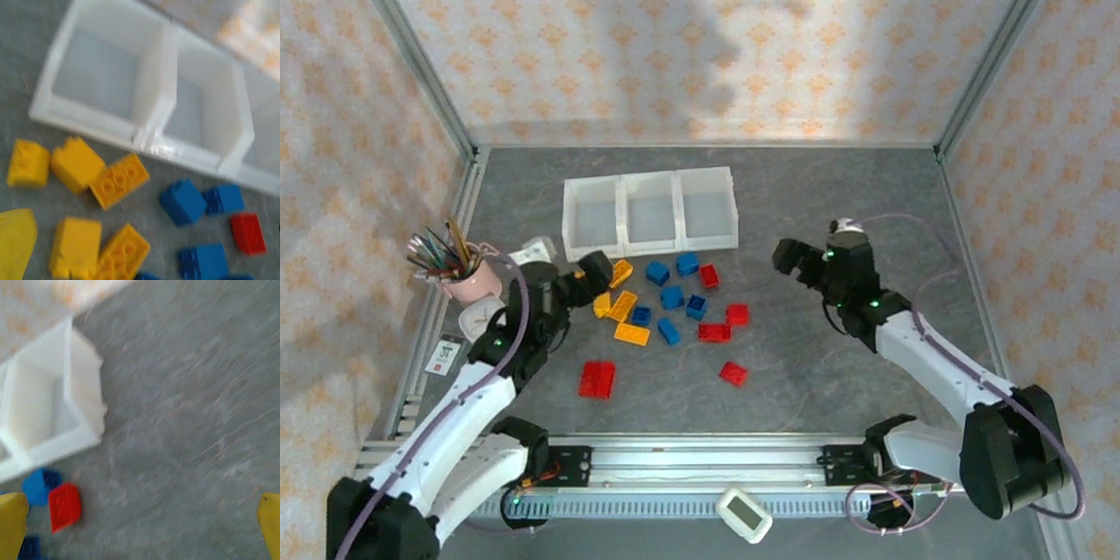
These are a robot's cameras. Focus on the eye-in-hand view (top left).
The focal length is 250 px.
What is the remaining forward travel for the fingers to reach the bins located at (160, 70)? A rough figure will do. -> About 0.22 m.
